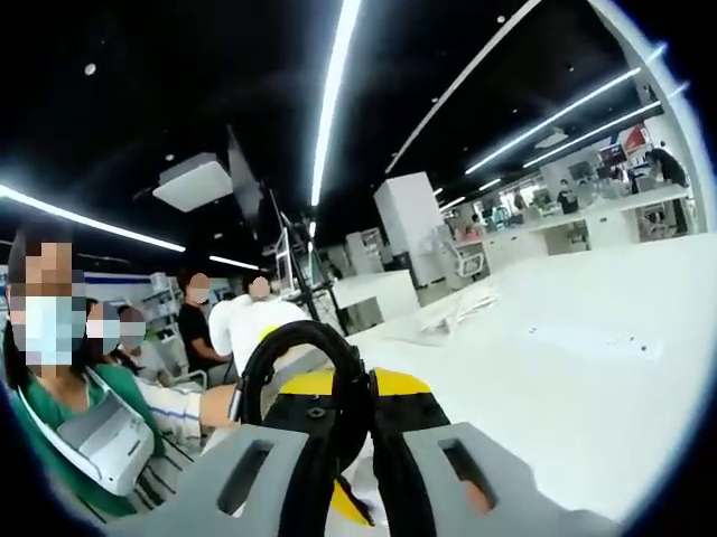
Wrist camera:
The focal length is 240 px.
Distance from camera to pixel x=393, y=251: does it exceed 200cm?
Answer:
Yes.
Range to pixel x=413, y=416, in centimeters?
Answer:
6.9cm.
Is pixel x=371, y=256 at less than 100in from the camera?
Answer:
No.
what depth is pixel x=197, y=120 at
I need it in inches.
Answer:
61.9in.
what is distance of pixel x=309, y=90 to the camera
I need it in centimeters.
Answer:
180.6cm.
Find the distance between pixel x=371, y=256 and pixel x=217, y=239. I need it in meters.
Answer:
3.469m.
